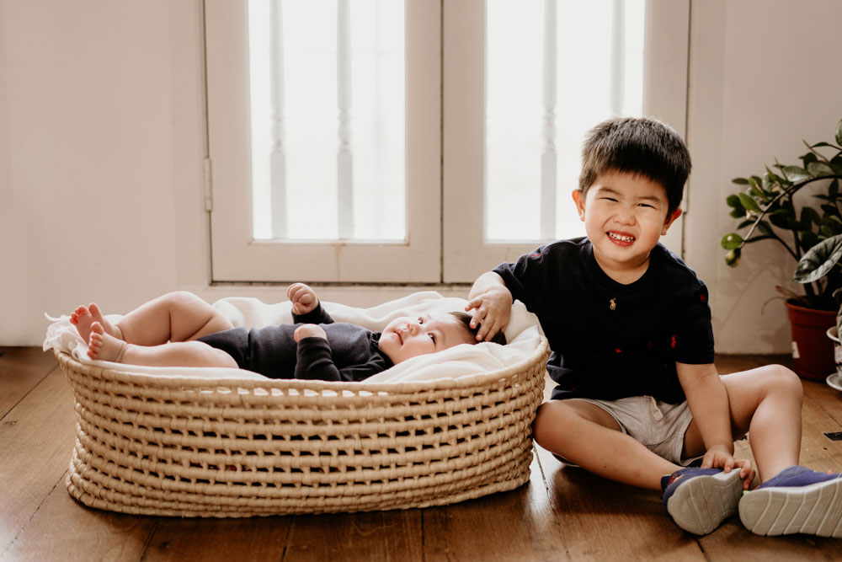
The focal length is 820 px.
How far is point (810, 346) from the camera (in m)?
1.937
